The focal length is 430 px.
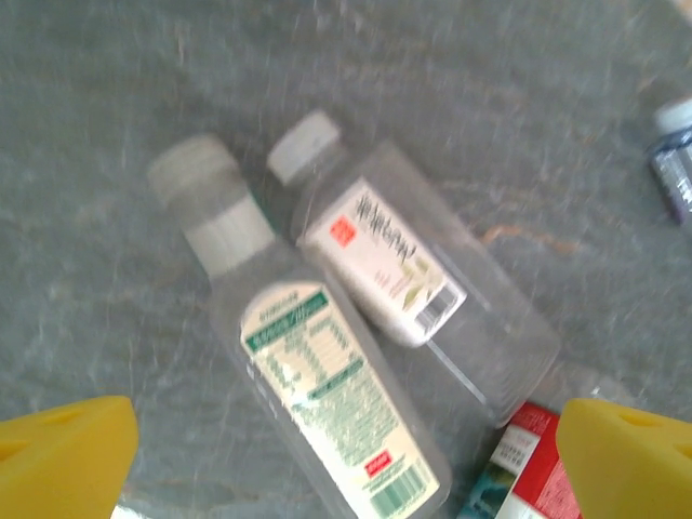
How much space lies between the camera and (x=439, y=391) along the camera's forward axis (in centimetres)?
27.3

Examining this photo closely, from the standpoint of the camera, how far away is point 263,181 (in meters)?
0.24

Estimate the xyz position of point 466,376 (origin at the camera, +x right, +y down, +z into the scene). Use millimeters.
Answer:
(83, 77, 279)

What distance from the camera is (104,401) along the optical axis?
8.6 centimetres

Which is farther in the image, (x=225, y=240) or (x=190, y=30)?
(x=190, y=30)

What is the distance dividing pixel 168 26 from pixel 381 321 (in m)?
0.20

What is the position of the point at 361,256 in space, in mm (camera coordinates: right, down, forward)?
(10, -2, 210)

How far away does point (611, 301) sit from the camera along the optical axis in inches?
12.69

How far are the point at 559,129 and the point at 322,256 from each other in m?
0.22

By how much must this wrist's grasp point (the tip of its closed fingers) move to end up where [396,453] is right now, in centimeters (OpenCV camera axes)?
(2.4, 5.2, 9.7)

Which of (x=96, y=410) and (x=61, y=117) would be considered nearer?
(x=96, y=410)

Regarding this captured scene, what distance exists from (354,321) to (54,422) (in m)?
0.13

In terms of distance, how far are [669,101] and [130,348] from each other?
0.44 meters

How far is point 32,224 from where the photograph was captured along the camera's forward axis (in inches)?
8.17

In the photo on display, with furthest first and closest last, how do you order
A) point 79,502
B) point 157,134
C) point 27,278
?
point 157,134, point 27,278, point 79,502

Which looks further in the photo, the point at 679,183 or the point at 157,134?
the point at 679,183

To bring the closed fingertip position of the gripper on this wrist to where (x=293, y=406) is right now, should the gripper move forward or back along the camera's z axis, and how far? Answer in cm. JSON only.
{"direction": "forward", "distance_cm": 8.8}

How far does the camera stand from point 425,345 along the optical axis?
0.27m

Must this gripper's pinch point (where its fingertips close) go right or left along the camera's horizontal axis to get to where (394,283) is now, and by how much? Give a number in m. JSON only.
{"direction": "right", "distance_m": 0.025}

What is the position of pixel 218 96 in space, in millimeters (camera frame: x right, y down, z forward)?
(-69, -92, 238)

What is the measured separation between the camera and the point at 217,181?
0.19m

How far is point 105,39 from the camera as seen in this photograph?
0.22 m

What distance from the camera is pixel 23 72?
0.21m

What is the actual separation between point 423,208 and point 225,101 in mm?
136

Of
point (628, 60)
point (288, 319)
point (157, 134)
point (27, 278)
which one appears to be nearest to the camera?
point (288, 319)

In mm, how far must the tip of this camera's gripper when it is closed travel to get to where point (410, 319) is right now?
127

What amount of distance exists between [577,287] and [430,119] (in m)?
0.17
